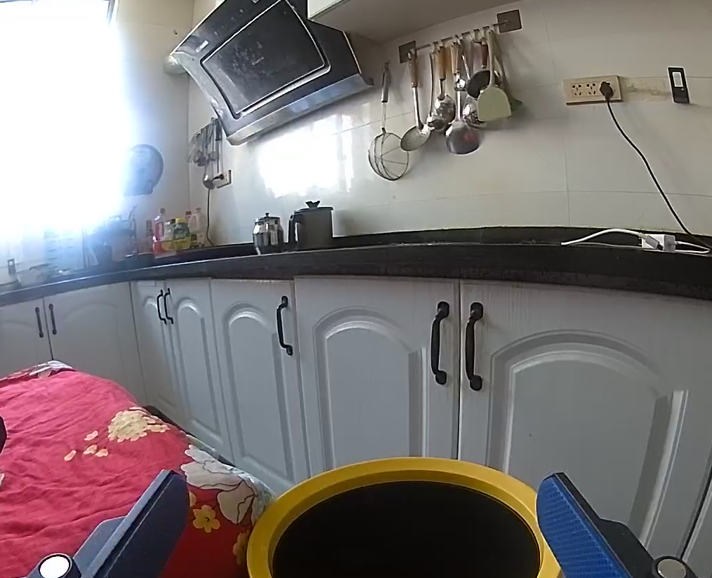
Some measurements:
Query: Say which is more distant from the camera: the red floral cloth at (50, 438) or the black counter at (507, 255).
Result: the black counter
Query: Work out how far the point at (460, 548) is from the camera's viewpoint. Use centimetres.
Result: approx. 40.4cm
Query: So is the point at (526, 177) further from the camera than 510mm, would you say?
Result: yep
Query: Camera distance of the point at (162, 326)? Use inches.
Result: approx. 59.9in
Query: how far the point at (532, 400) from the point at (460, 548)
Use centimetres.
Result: approx. 23.1cm
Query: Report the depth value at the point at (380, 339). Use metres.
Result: approx. 0.737m
